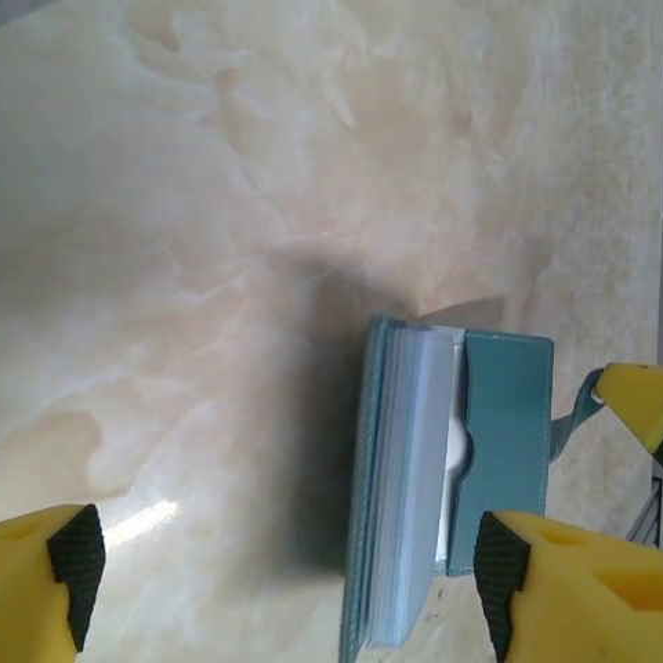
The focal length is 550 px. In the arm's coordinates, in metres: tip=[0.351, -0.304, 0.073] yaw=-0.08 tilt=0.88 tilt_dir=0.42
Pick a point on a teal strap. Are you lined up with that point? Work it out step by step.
Teal strap: at (587, 406)
Going straight down, the gripper lands at: (119, 463)
Error right in the image ≈ 0.214 m
Error up in the image ≈ -0.011 m, after correcting for the viewing angle (in raw pixels, the point is above the landing spot)
Image right, in the arm's axes = (cos(yaw), sin(yaw)) = (cos(-0.08), sin(-0.08)) = (0.997, -0.080)
Image up, in the arm's axes = (-sin(yaw), cos(yaw)) = (0.080, 0.997)
Move = error right · image right + error up · image up = 0.214 · (0.997, -0.080) + (-0.011) · (0.080, 0.997) = (0.212, -0.028) m
Goal = tip + move = (0.351, -0.304) + (0.212, -0.028) = (0.563, -0.332) m
Length of the move = √(0.212² + (-0.028)²) = 0.214 m
Lined up (within 0.02 m)? 0.214 ≥ 0.02, so no
